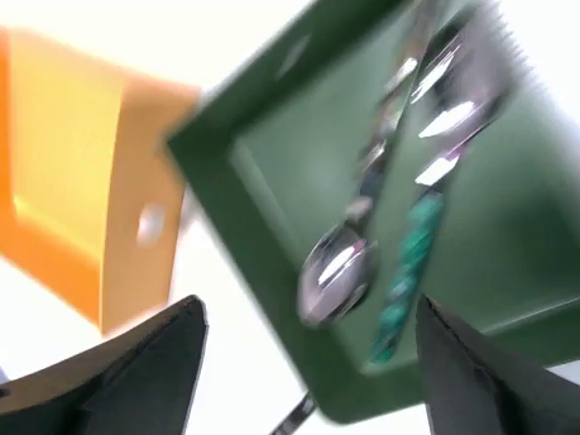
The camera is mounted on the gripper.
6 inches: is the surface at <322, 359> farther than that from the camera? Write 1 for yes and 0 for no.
1
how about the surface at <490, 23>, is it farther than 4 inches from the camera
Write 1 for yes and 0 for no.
1
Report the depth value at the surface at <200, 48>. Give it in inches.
Approx. 13 inches.
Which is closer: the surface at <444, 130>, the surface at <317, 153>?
The surface at <444, 130>.
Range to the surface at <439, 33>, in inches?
Approx. 10 inches.
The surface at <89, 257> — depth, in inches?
Approx. 18 inches.
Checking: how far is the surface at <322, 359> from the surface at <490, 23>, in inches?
Approx. 9 inches.
